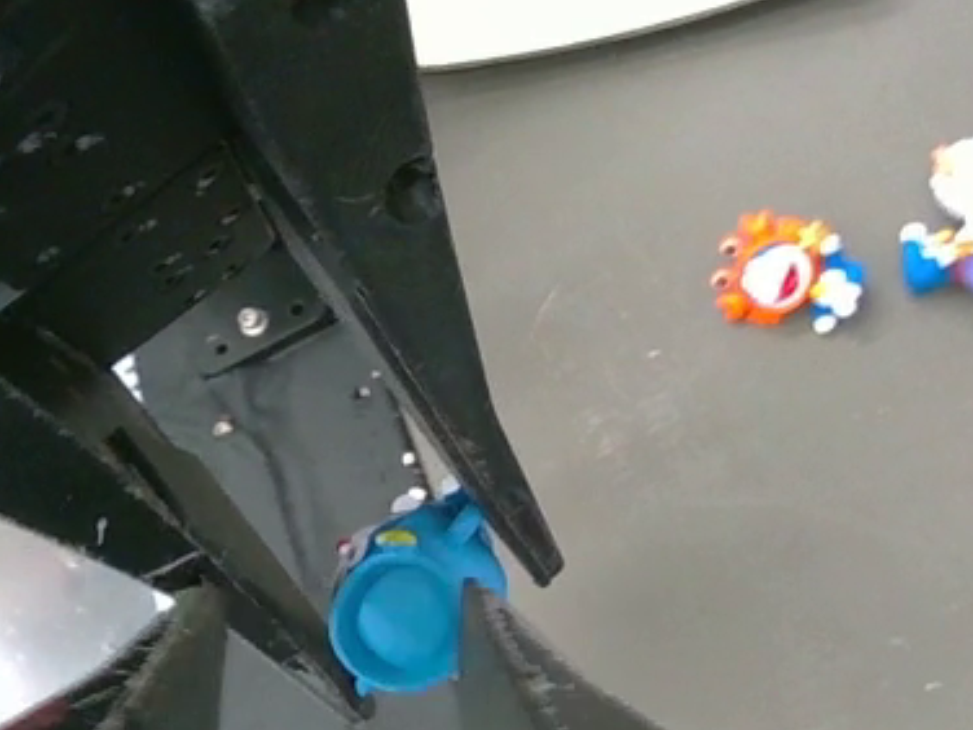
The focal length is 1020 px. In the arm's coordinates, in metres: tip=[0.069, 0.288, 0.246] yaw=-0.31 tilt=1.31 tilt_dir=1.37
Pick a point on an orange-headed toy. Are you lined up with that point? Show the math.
Orange-headed toy: pixel (787, 262)
Spot straight below the gripper: (374, 633)
Error right in the picture ≈ 0.086 m
Error up in the picture ≈ 0.173 m
Picture right, in the arm's axes = (cos(yaw), sin(yaw)) = (cos(-0.31), sin(-0.31)) = (0.952, -0.305)
Picture up, in the arm's axes = (-sin(yaw), cos(yaw)) = (0.305, 0.952)
Move = error right × picture right + error up × picture up = 0.086 × (0.952, -0.305) + 0.173 × (0.305, 0.952) = (0.135, 0.138) m
Target = tip + move = (0.069, 0.288) + (0.135, 0.138) = (0.204, 0.426) m
Length of the move = √(0.135² + 0.138²) = 0.193 m
Lined up (within 0.02 m)? 0.193 ≥ 0.02, so no
